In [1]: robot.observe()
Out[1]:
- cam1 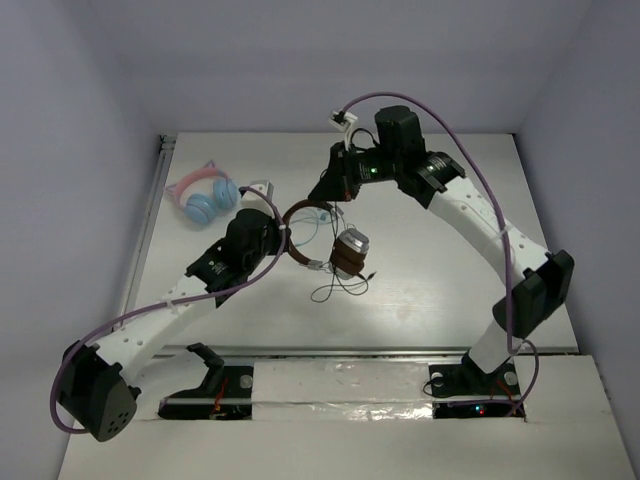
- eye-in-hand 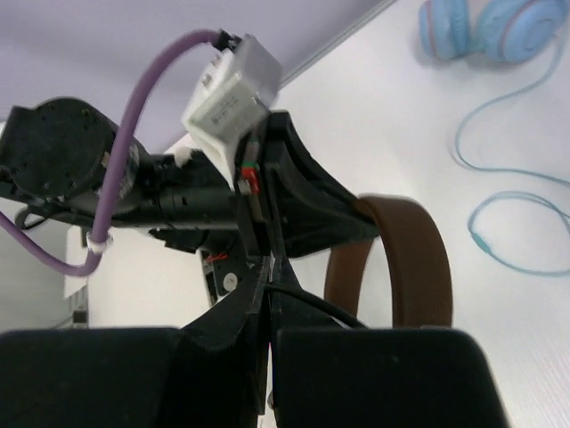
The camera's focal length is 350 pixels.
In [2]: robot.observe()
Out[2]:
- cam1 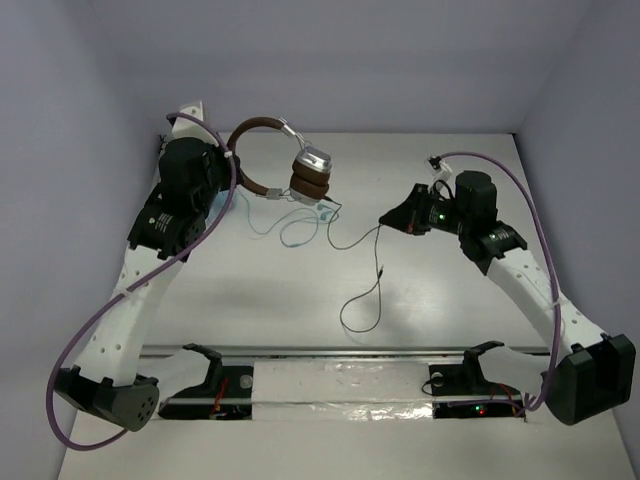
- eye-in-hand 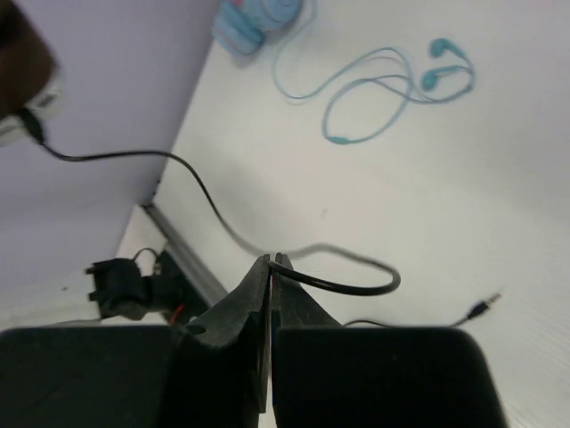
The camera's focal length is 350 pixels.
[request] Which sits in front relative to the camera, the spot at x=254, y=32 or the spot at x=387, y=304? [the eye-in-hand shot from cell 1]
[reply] Pretty sure it's the spot at x=387, y=304.
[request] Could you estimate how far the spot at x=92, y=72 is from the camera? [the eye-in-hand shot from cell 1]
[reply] 603 millimeters from the camera.
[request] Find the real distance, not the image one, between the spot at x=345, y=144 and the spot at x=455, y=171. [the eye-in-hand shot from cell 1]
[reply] ~168 millimeters
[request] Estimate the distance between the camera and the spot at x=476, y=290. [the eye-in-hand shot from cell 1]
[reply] 385 millimeters.
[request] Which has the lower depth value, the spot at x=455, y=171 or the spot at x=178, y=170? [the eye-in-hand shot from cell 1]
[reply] The spot at x=178, y=170 is closer.
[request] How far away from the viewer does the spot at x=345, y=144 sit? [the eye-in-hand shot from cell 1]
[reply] That's 538 millimeters.
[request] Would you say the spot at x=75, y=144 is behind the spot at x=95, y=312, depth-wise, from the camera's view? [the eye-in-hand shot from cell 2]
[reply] Yes.
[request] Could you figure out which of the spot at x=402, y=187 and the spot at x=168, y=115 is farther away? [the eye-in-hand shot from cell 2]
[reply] The spot at x=168, y=115 is farther.
